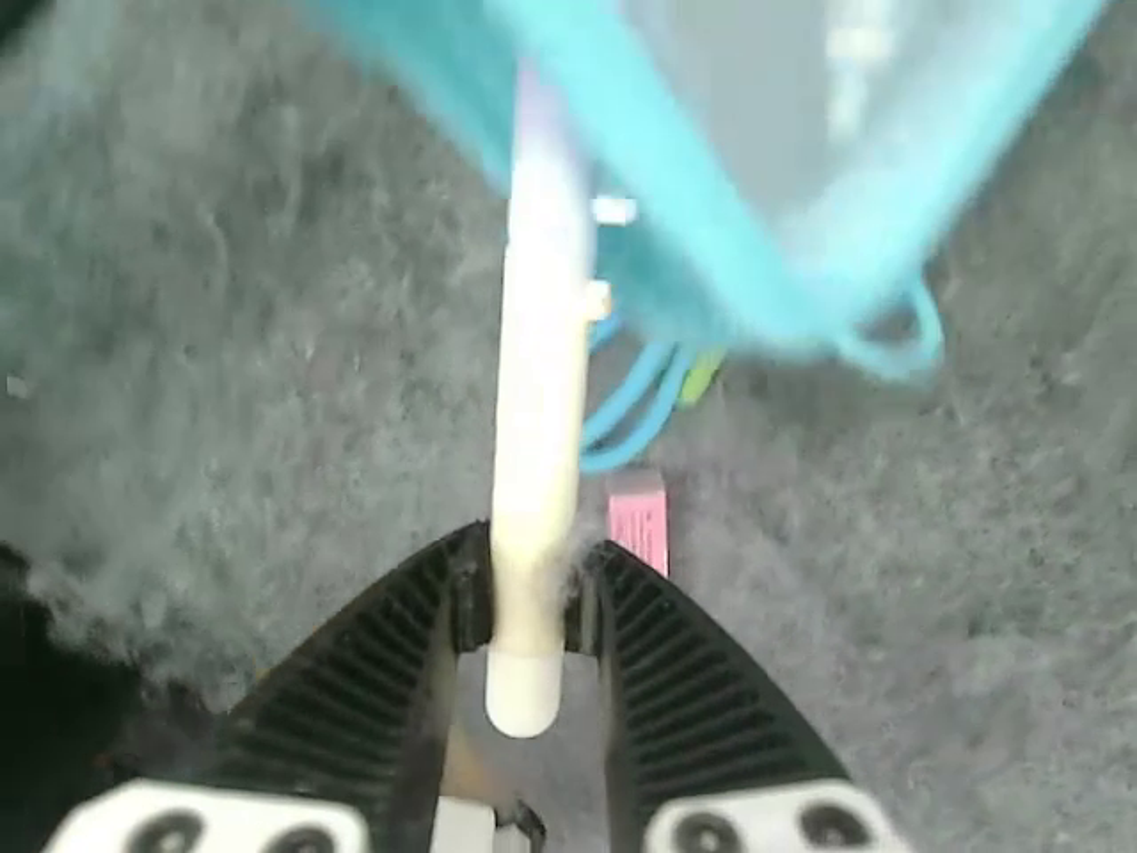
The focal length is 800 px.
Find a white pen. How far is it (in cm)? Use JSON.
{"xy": [542, 354], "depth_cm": 11.1}
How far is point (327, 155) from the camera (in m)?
0.194
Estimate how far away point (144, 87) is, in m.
0.188
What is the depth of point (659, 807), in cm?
8.0
